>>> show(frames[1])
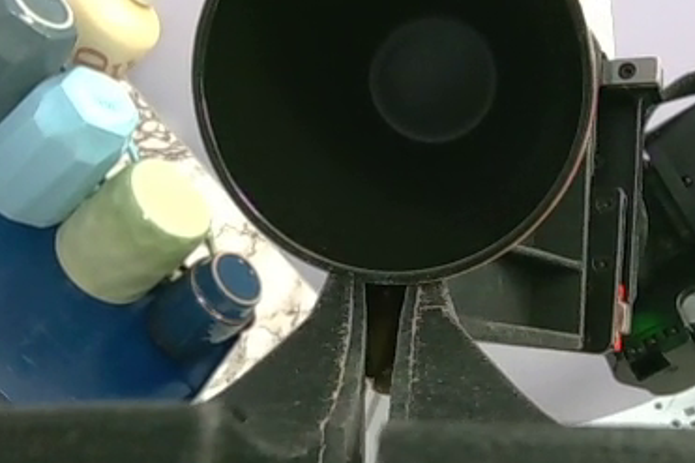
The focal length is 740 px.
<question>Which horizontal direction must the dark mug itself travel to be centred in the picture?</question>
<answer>right</answer>
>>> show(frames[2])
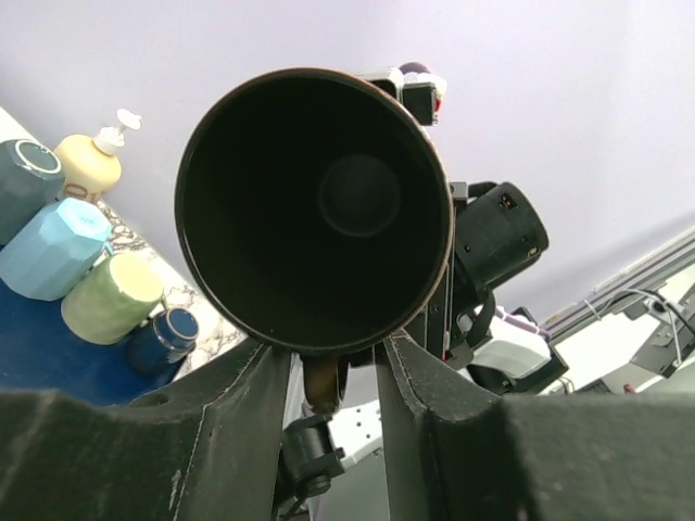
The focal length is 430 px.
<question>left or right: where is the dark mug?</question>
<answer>left</answer>
